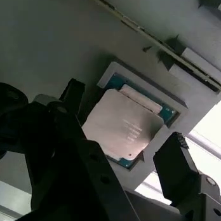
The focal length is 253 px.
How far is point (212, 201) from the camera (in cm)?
10.3
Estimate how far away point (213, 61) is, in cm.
15.2
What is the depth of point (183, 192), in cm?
12.5
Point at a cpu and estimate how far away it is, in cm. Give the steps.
Location: (126, 129)
Edge pixels: (94, 107), (147, 146)
Size in pixels = sqrt((147 - 94)^2 + (146 - 107)^2) = 66 px
Actual size ≈ 4.4 cm
Depth = focal length * actual size / size in pixels = 253 * 4.4 / 66 = 16.9 cm
